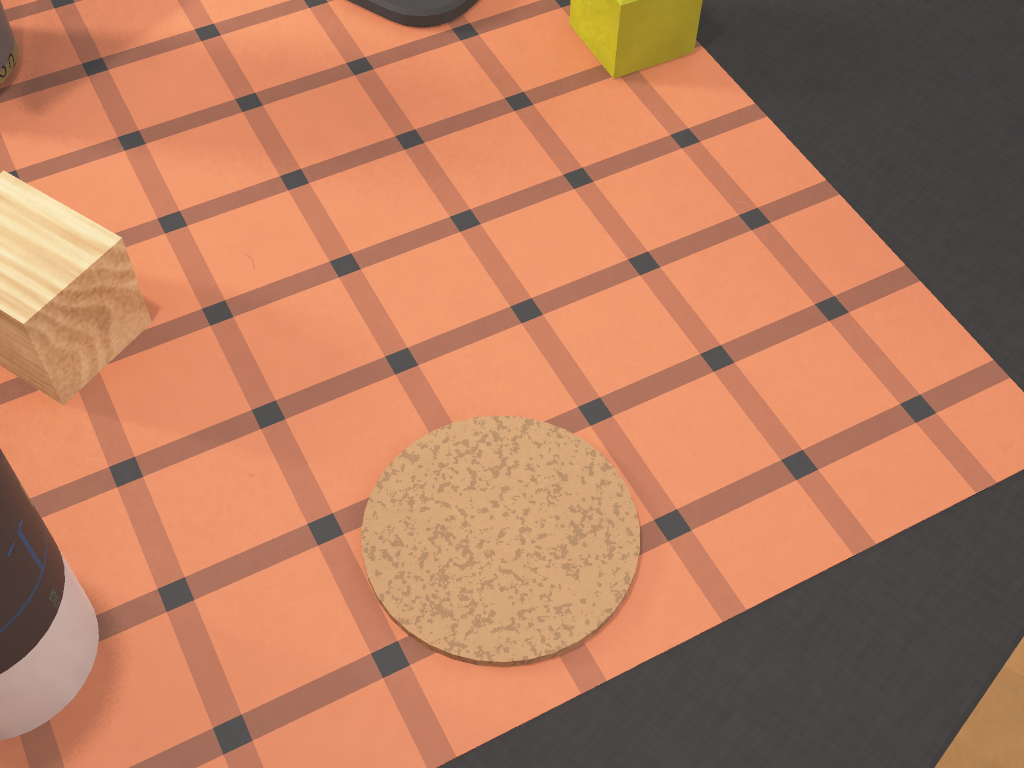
**Taking depth into account, what's the distance between the spot at [555, 286] and the spot at [925, 365]?**
5.7 inches

**distance camera the block @ [61, 292]**
16.8 inches

**Let me check the distance from the spot at [493, 563] to the coaster @ [500, 541].**
0.3 inches

**the depth at the coaster @ [500, 541]?**
16.6 inches

**What is the true 3D distance from the spot at [58, 338] to the block @ [61, 292]?**
0.7 inches

**Need depth of the spot at [186, 714] from the camera.**
15.3 inches

**Using depth, how far is the spot at [499, 452] from the spot at [186, 714]?**
5.3 inches

